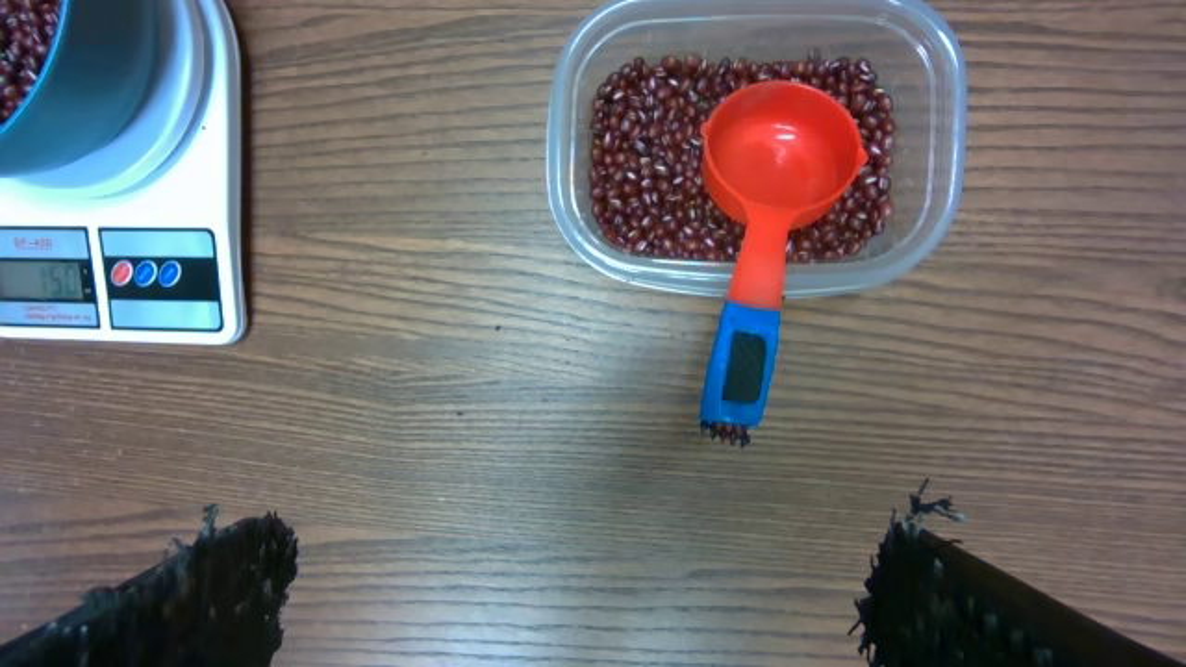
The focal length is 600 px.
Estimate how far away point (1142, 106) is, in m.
0.283
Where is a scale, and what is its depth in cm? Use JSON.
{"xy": [121, 234], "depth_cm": 31.8}
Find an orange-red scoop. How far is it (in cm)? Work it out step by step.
Position in the image: (784, 154)
Edges: (705, 153), (817, 220)
Apparent size = sqrt((817 - 705)^2 + (220 - 153)^2) = 131 px
Physical size: about 5.5 cm
Depth = focal length * physical size / apparent size = 600 * 5.5 / 131 = 25.2 cm
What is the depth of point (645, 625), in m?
0.320
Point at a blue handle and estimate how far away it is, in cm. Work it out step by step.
Position in the image: (731, 401)
Edges: (730, 423), (752, 308)
Apparent size = sqrt((752 - 730)^2 + (423 - 308)^2) = 117 px
Physical size: about 4.3 cm
Depth = focal length * physical size / apparent size = 600 * 4.3 / 117 = 22.1 cm
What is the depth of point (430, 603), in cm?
33.2
